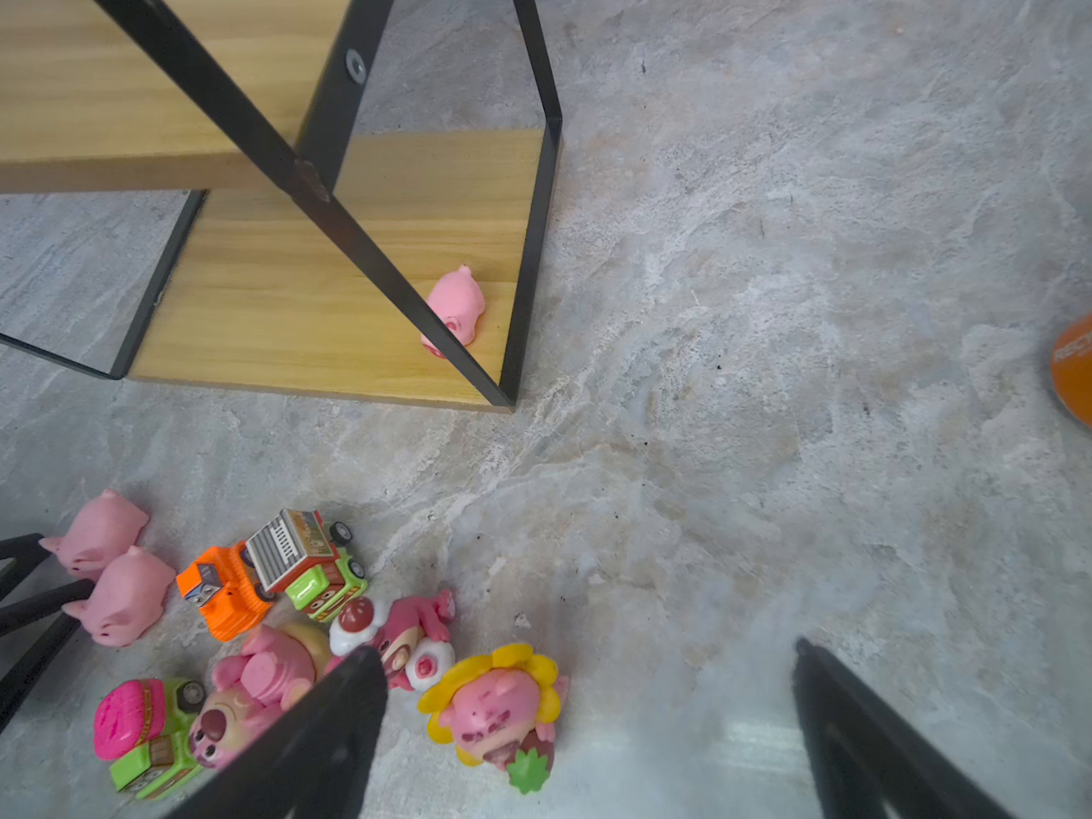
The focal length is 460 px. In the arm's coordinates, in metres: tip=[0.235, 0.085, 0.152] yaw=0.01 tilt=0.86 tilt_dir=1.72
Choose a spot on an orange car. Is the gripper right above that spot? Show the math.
Orange car: at (222, 587)
Going straight down, the gripper lands at: (632, 631)
Error right in the picture ≈ -0.216 m
Error up in the picture ≈ 0.021 m
Picture right, in the arm's axes = (cos(yaw), sin(yaw)) = (cos(0.01), sin(0.01)) = (1.000, 0.010)
Picture up, in the arm's axes = (-sin(yaw), cos(yaw)) = (-0.010, 1.000)
Move = error right × picture right + error up × picture up = -0.216 × (1.000, 0.010) + 0.021 × (-0.010, 1.000) = (-0.216, 0.019) m
Target = tip + move = (0.235, 0.085) + (-0.216, 0.019) = (0.019, 0.104) m
Length of the move = √((-0.216)² + 0.019²) = 0.217 m
Lined up (within 0.02 m)? 0.217 ≥ 0.02, so no
